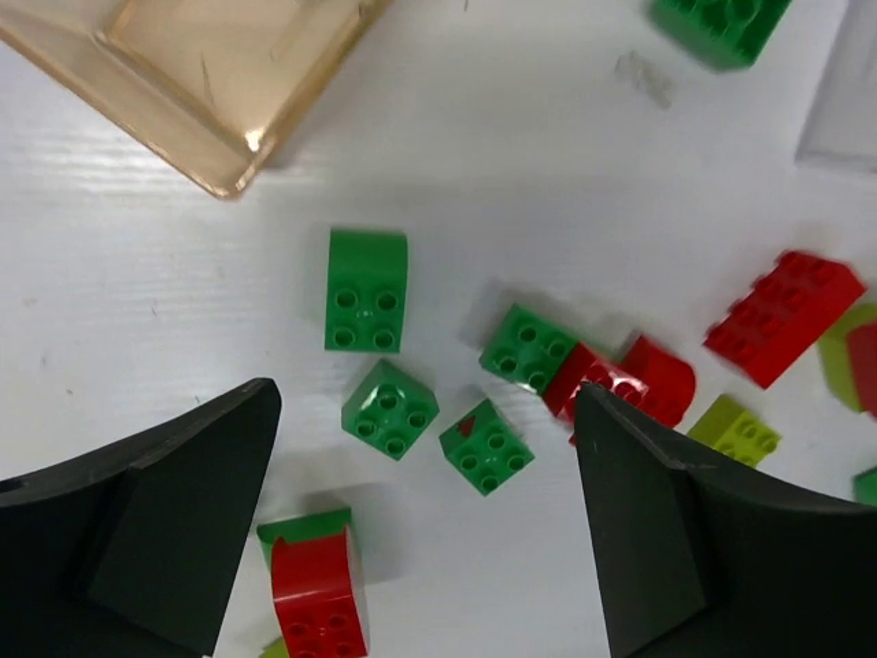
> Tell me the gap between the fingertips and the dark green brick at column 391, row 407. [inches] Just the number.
3.3
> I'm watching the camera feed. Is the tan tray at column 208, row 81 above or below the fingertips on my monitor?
Above
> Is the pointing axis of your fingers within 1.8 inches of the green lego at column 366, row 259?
Yes
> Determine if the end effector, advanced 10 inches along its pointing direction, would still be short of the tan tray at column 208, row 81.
No
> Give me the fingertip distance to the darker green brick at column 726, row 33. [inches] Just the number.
7.2
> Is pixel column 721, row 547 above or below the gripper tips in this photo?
Below
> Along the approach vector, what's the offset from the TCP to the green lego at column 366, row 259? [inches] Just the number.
3.0
